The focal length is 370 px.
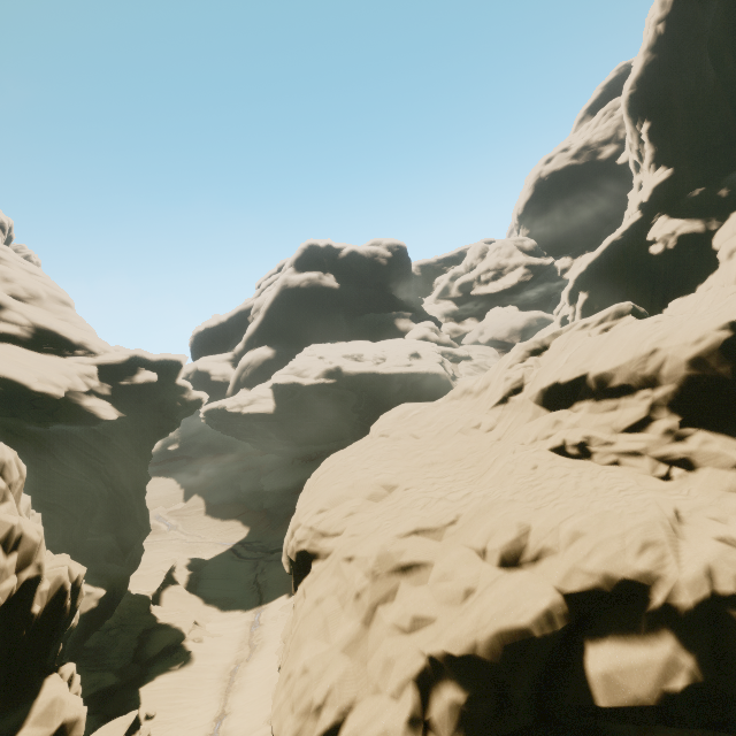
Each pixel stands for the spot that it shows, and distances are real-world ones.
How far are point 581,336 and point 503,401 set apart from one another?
17.3ft

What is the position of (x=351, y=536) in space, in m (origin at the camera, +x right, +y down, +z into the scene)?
(-0.61, 6.14, 13.41)

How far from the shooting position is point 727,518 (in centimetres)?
952

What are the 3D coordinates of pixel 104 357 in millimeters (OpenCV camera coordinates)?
(-21000, -869, 29281)

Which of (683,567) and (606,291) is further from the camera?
(606,291)

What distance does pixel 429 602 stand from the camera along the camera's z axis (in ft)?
34.1

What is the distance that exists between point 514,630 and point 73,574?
47.0 ft

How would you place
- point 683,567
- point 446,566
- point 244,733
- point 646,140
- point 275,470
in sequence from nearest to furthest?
point 683,567 < point 446,566 < point 244,733 < point 646,140 < point 275,470

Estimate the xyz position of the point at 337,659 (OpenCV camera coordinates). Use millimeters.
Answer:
(-840, 8039, 10148)

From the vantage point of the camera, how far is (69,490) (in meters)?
22.5

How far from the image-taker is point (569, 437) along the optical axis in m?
14.2

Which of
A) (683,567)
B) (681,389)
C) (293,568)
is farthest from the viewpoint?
(293,568)

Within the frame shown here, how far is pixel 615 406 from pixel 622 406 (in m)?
0.26

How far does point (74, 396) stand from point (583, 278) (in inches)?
2010

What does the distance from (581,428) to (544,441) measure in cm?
144

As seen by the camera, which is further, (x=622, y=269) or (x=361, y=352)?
(x=361, y=352)

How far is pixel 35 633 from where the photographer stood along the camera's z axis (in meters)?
10.7

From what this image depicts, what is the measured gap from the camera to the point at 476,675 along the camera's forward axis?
29.1 ft

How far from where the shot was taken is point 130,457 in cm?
2878

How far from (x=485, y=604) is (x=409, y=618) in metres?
2.15

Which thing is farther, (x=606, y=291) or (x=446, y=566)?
(x=606, y=291)

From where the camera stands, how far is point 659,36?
3638cm

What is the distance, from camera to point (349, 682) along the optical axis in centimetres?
966
